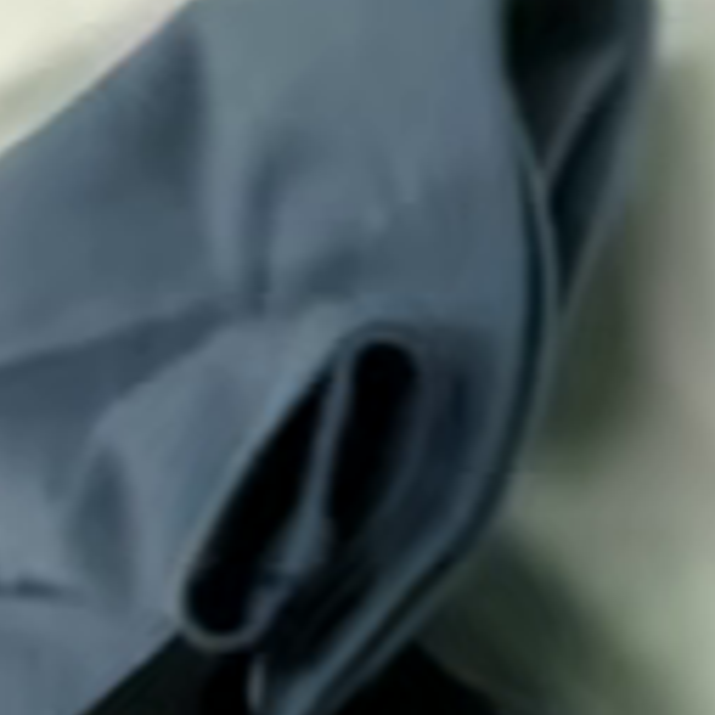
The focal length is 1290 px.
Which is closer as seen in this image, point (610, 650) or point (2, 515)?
point (610, 650)

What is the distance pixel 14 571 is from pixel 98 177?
0.285 ft

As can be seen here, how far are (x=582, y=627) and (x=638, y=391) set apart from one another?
39 mm

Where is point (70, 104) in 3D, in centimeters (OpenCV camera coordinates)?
(-5.0, -4.4, 22.2)

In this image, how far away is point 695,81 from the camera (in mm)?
151

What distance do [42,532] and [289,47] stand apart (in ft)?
0.370

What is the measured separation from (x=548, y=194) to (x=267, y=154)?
48 mm

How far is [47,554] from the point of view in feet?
0.824

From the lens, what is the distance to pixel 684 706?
182 millimetres

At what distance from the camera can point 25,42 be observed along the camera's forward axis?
223 mm

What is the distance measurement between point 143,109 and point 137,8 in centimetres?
1.7

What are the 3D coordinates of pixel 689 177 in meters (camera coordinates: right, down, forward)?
(0.039, -0.021, 0.156)

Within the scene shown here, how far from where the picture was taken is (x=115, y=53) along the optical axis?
210mm

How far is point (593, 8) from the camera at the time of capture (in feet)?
0.537

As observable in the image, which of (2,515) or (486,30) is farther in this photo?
(2,515)

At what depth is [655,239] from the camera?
16.4 centimetres

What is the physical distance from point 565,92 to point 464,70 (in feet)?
0.047

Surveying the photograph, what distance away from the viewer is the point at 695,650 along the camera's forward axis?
0.178 m

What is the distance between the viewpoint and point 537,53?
0.170 metres

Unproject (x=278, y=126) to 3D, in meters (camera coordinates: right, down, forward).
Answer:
(-0.012, -0.035, 0.197)
